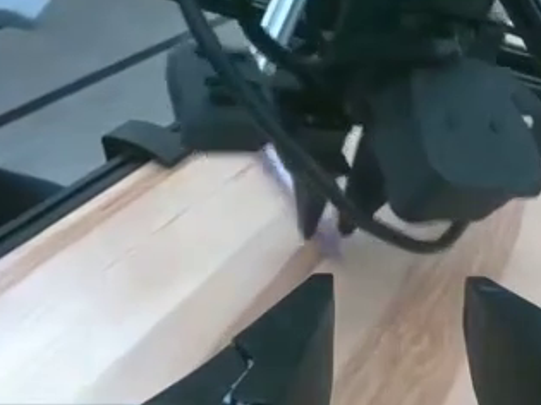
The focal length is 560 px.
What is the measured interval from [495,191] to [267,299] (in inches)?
5.41

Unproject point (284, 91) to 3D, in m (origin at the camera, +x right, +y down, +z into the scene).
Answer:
(0.007, -0.047, 0.237)

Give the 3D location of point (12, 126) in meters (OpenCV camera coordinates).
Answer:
(-0.822, -0.248, 1.933)

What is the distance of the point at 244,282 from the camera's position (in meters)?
0.29

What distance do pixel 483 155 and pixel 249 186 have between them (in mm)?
188

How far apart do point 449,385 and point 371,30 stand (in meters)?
0.16

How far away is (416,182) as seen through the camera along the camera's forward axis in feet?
0.62

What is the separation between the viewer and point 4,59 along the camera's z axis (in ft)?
7.56

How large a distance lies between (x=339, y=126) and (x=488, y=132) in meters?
0.07

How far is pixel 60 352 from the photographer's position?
10.45 inches

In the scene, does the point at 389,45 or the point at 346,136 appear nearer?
the point at 389,45

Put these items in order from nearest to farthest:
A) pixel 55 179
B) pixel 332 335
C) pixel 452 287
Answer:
pixel 332 335
pixel 452 287
pixel 55 179

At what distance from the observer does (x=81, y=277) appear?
0.30m

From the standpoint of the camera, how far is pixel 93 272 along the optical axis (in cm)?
30.3

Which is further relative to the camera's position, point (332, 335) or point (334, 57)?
point (334, 57)

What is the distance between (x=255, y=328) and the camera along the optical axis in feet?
0.27

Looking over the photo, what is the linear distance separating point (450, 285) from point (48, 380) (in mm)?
195

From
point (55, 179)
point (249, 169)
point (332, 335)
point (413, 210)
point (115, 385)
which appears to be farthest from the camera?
point (55, 179)

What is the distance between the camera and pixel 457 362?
0.821 ft

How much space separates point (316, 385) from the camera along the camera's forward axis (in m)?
0.08

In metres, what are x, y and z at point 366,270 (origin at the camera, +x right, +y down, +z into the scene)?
(0.053, 0.037, 0.298)

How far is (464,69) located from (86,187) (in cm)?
24.3
